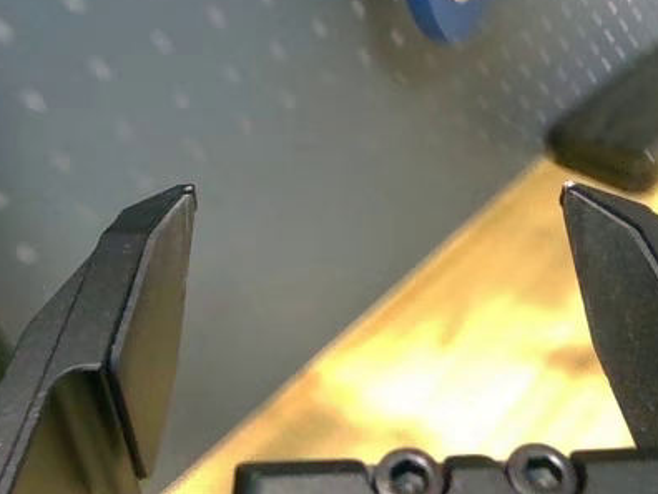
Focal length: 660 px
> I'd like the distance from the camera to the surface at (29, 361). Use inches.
3.2in.
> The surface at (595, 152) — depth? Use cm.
Looks like 39.2cm.
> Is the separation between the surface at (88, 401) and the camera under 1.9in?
No
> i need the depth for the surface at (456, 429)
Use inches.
The surface at (456, 429) sits about 11.6in away.
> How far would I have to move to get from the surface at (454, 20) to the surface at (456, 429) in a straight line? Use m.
Close to 0.177m.
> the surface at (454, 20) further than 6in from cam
Yes
